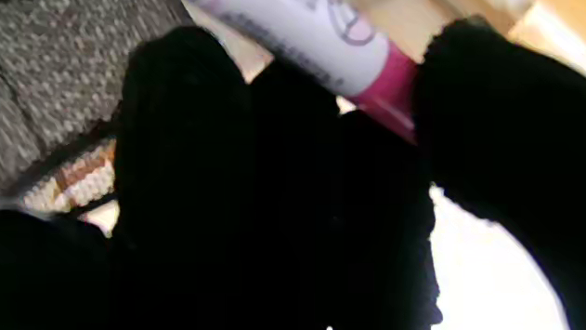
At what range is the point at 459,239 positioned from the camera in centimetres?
44.9

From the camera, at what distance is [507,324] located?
1.395 feet

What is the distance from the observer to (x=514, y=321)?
427 mm

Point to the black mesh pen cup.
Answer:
[34, 40]

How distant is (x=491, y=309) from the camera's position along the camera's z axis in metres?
0.428
